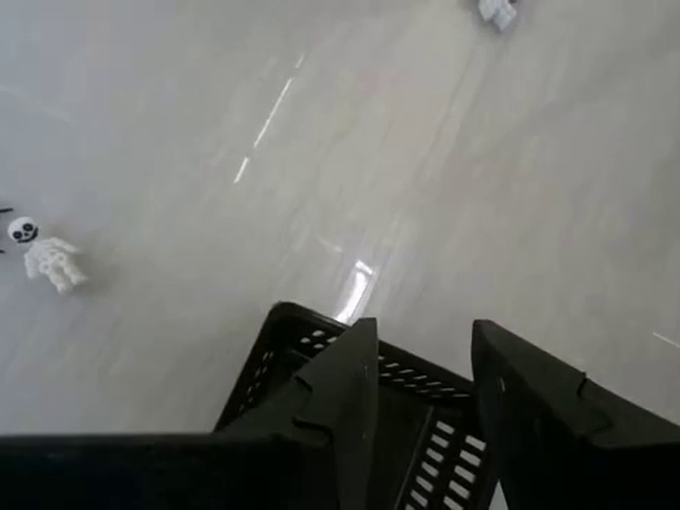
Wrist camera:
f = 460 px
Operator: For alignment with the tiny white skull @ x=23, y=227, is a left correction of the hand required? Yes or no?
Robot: Yes
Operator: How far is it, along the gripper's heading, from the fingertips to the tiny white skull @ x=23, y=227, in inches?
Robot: ~3.2 in
